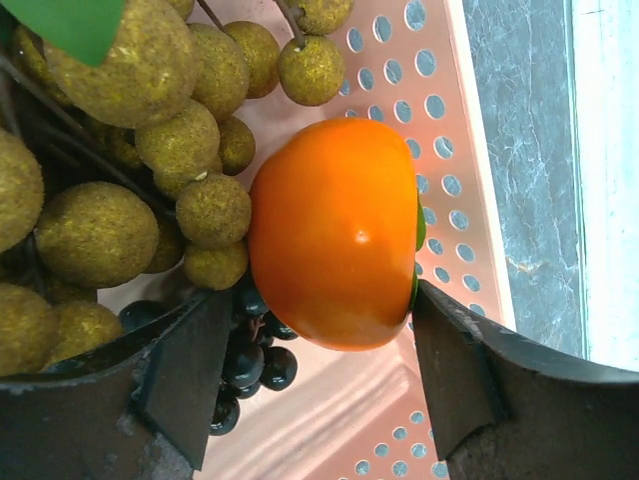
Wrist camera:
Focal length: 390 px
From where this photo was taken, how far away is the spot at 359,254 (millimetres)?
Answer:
112 millimetres
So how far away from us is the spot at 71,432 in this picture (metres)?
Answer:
0.056 metres
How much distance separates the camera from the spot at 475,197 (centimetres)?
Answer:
14.8 centimetres
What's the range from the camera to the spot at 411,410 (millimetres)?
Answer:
238 millimetres
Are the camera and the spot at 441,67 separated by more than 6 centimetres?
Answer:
yes
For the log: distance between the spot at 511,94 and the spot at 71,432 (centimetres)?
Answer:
29.1 centimetres
